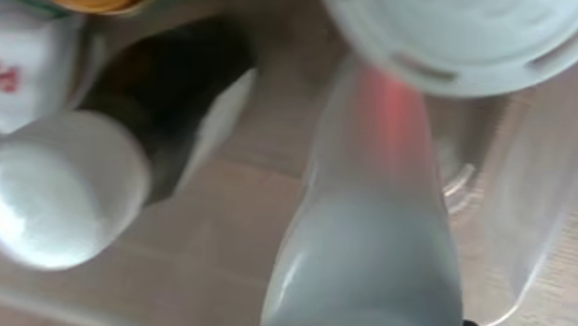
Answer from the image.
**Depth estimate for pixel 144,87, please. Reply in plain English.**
Roughly 13.9 centimetres from the viewpoint.

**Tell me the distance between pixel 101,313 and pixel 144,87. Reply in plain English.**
17.1 centimetres or so.

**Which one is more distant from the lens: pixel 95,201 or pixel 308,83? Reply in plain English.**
Pixel 308,83 sits farther back.

